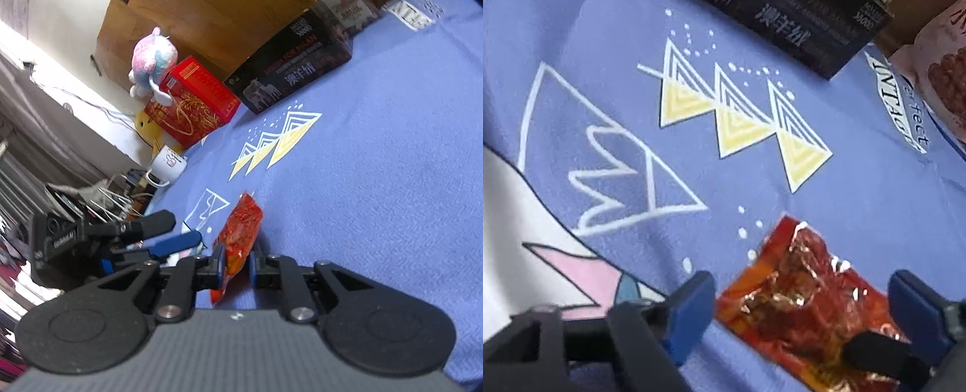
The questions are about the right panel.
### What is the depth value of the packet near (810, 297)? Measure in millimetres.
approx. 197 millimetres

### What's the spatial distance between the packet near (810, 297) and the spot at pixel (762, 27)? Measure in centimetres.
approx. 23.9 centimetres

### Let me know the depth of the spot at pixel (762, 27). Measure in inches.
approx. 13.6 inches

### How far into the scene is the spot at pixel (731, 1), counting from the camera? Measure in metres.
approx. 0.326 metres

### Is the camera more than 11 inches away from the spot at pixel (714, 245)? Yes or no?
no

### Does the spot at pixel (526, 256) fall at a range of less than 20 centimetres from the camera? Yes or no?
yes

